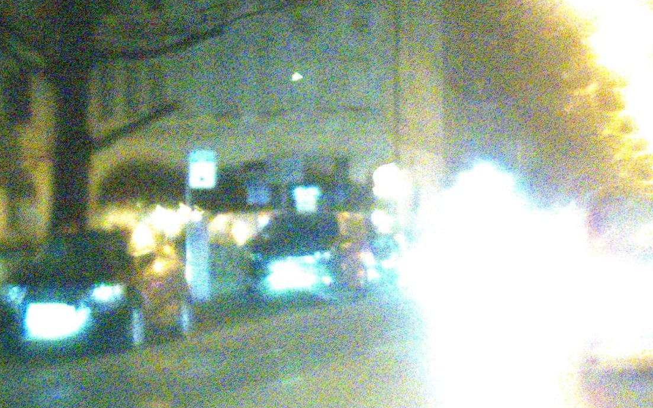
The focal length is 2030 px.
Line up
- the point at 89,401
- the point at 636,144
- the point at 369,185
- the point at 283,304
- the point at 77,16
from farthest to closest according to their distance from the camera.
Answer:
the point at 369,185
the point at 77,16
the point at 636,144
the point at 283,304
the point at 89,401

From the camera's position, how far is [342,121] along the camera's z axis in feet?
219

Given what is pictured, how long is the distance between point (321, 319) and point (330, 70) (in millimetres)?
27865

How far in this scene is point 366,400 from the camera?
18.3 metres

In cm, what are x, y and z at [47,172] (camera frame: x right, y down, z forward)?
(-948, -108, 6947)

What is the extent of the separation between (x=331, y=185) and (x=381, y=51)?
5.38 m

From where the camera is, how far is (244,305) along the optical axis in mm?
43739

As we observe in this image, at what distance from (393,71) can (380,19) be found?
1753mm

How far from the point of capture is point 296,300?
40.2 m

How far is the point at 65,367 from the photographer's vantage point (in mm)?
25132

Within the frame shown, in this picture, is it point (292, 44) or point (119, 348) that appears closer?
point (119, 348)

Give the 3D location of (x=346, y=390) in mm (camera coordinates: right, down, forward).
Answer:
(184, 1717, 18766)

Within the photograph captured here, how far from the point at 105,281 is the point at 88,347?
0.84 m

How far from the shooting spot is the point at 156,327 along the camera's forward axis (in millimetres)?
25500

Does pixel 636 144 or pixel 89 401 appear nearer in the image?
pixel 89 401

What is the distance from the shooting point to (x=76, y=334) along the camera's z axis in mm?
25150

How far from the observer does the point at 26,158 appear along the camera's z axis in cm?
6954

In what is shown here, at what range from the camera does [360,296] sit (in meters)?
40.5

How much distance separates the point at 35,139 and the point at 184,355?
4501 cm

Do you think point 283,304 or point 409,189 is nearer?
point 283,304

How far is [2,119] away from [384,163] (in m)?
13.0

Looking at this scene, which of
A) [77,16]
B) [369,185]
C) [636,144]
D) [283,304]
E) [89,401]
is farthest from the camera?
[369,185]

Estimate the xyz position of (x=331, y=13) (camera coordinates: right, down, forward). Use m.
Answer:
(0.18, -6.23, 66.90)
